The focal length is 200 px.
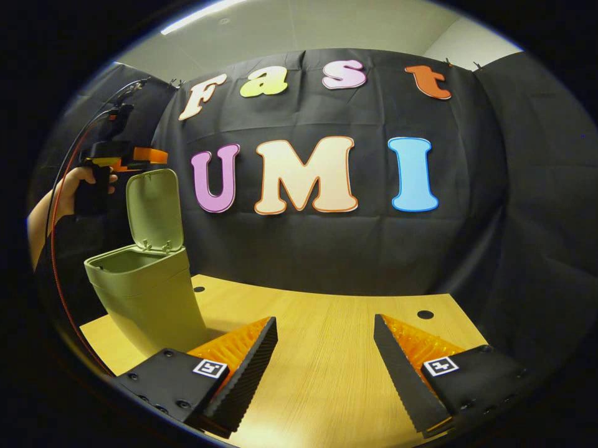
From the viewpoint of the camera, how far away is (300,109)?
705 millimetres

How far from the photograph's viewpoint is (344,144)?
2.193 ft

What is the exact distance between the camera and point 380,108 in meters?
0.618

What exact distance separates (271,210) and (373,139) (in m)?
0.490

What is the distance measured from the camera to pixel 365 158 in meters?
0.649

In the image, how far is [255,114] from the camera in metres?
0.754

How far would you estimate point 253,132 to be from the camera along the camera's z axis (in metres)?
0.759

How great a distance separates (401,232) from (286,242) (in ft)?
1.401

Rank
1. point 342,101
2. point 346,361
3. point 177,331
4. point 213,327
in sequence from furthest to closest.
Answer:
point 342,101
point 213,327
point 346,361
point 177,331

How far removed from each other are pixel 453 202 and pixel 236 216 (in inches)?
33.87

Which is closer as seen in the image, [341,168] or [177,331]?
[177,331]

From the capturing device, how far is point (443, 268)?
599mm

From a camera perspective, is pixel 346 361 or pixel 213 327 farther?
pixel 213 327

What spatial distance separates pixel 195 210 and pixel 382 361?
3.228 ft

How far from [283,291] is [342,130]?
74.9 cm

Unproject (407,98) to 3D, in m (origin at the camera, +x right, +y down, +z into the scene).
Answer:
(0.425, -0.612, 0.579)

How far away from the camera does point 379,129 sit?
62.7 centimetres

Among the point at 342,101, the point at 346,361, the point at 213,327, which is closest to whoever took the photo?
the point at 346,361

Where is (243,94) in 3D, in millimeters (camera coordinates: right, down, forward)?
(-304, -725, 767)

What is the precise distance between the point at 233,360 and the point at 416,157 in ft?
2.536

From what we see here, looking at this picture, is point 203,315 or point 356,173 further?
point 356,173

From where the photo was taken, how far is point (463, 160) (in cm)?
53.5

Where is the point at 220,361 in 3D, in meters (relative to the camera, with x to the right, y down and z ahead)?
(-0.048, 0.086, 0.080)
